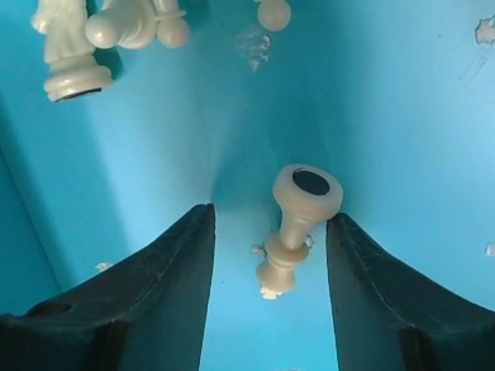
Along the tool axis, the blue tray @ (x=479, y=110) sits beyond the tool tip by 0.016 m.
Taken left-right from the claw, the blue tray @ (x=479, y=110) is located 0.058 m right.
